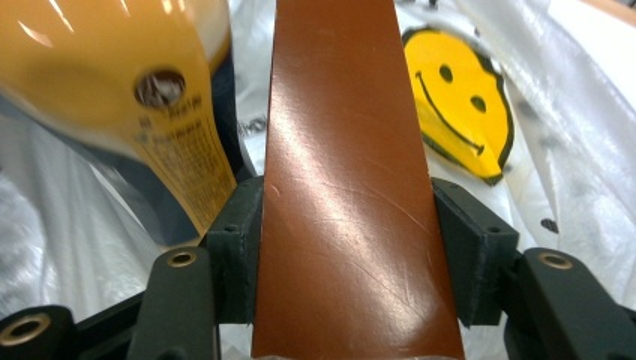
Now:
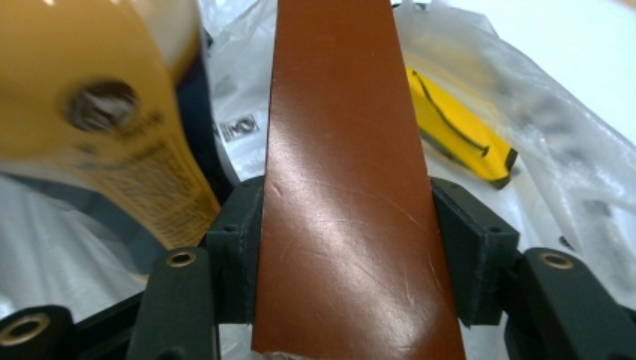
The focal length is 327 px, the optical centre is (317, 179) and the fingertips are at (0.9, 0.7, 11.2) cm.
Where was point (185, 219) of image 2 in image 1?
[209, 195]
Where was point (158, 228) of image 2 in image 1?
[187, 201]
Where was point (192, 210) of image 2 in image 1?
[215, 187]
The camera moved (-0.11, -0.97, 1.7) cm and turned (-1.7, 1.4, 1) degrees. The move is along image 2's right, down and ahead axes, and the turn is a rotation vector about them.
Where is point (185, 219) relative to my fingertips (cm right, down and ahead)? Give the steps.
In image 1: (209, 195)
Lens distortion: small
Without the rotation = (209, 195) rotated by (1.7, -1.4, -1) degrees = (200, 187)
Shift in y = 187 - 219 = -32 px
Pixels from centre = 187 - 179 = 8 px
Depth = (focal length × move down - pixels from centre × move ahead) / shift = (327 × (-0.97) - 8 × 1.7) / (-32) = (-317.19 - 13.6) / (-32) = -330.79 / (-32) = 10.3 cm
Right of the camera = (x - centre x) × depth / focal length = (185 - 317) × 10.3 / 327 = -4.2 cm
Down from the camera = (y - centre y) × depth / focal length = (219 - 179) × 10.3 / 327 = 1.3 cm
Offset = (right, down, depth) - fingertips = (-4.2, 1.3, 10.3) - (0.9, 0.7, 11.2) = (-5.1, 0.6, -0.9) cm
Between the fingers? no
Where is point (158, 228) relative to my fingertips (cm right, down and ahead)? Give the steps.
In image 1: (187, 201)
Lens distortion: small
Without the rotation = (187, 201) rotated by (1.7, -1.4, -1) degrees = (178, 194)
Shift in y = 194 - 228 = -34 px
Pixels from centre = 194 - 179 = 15 px
Depth = (focal length × move down - pixels from centre × move ahead) / shift = (327 × (-0.97) - 15 × 1.7) / (-34) = (-317.19 - 25.5) / (-34) = -342.69 / (-34) = 10.1 cm
Right of the camera = (x - centre x) × depth / focal length = (158 - 317) × 10.1 / 327 = -4.9 cm
Down from the camera = (y - centre y) × depth / focal length = (228 - 179) × 10.1 / 327 = 1.5 cm
Offset = (right, down, depth) - fingertips = (-4.9, 1.5, 10.1) - (0.9, 0.7, 11.2) = (-5.8, 0.8, -1.1) cm
Between the fingers? no
